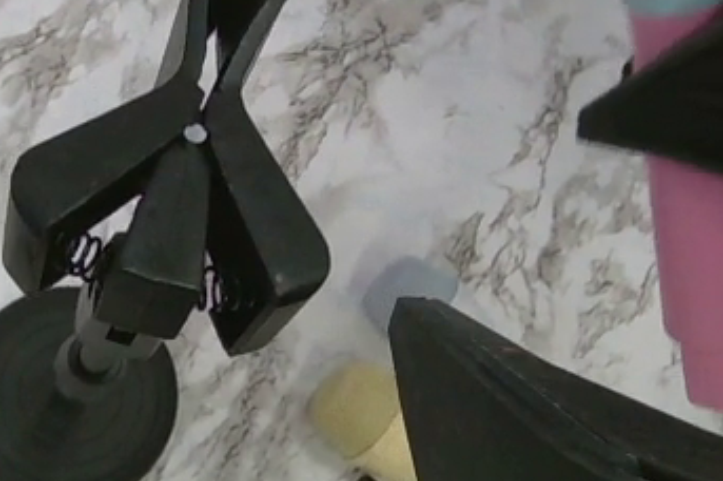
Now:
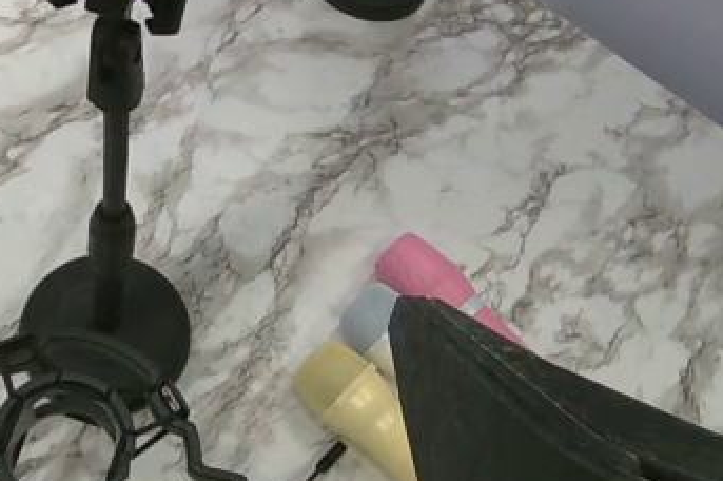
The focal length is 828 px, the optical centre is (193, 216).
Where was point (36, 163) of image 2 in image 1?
out of view
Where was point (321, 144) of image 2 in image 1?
[298, 69]
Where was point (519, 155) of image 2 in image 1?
[530, 51]
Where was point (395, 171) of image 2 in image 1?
[390, 96]
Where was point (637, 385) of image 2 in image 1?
[671, 335]
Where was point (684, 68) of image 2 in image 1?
out of view
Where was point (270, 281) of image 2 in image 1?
hidden
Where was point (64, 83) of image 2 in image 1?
out of view
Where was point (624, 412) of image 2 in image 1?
on the gripper
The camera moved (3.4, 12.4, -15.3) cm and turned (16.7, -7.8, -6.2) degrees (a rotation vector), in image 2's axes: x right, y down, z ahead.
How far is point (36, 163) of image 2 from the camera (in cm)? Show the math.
In image 1: out of view, so can't triangulate
Depth by eye ≈ 60.5 cm
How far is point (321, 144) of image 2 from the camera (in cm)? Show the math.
In image 1: (298, 69)
Lens distortion: small
With the camera's turn undone = (298, 69) rotated by (-16.7, 7.8, 6.2) degrees = (417, 330)
Parallax in y = 330 − 144 = 186 px
Pixels from centre = 330 − 216 = 114 px
Depth = (focal length × move down − pixels from centre × move ahead) / parallax = (828 × 12.4 − 114 × (-15.3)) / 186 = (10267.2 − (-1744.2)) / 186 = 12011.4 / 186 = 64.6 cm
